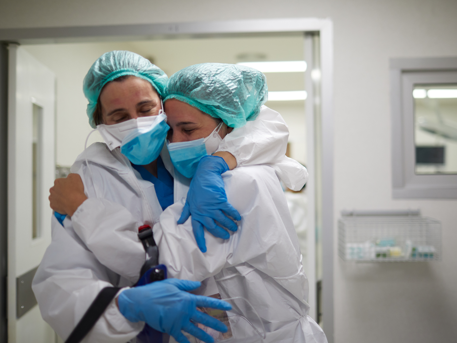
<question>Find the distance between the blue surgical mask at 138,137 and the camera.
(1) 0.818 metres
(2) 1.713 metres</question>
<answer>1</answer>
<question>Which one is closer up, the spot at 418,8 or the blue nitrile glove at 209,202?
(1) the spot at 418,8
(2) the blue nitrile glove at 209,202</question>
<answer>2</answer>
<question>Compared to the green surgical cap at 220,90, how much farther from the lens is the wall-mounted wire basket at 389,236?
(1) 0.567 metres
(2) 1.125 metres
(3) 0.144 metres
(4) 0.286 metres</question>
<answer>1</answer>
